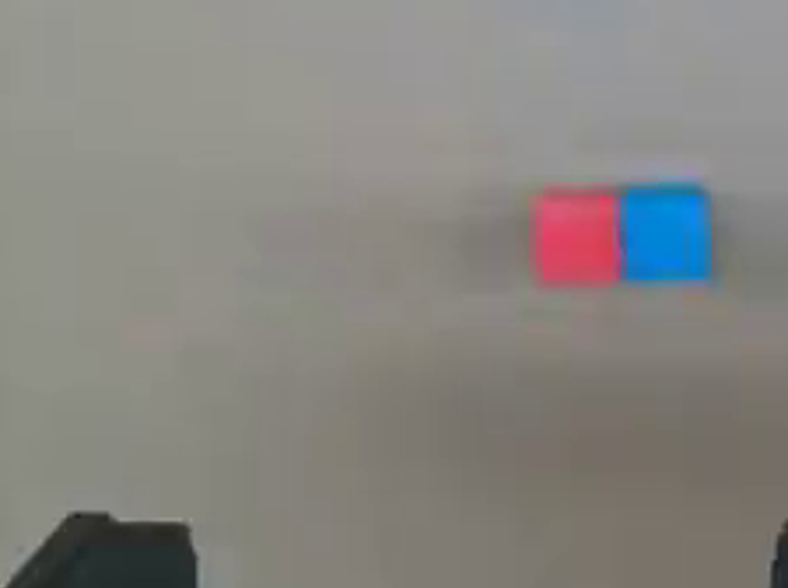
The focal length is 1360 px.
Work out how far the blue magnetic block at (660, 218) is from the camera's viewpoint.
Answer:
0.560 metres
Measure the width of the red magnetic block at (576, 222) from the image.
Answer:
0.036 metres
What's the distance from my viewpoint to the red magnetic block at (576, 222)?
Answer:
0.559 metres
Do you know how wide the blue magnetic block at (660, 218) is?
Answer:
0.036 metres
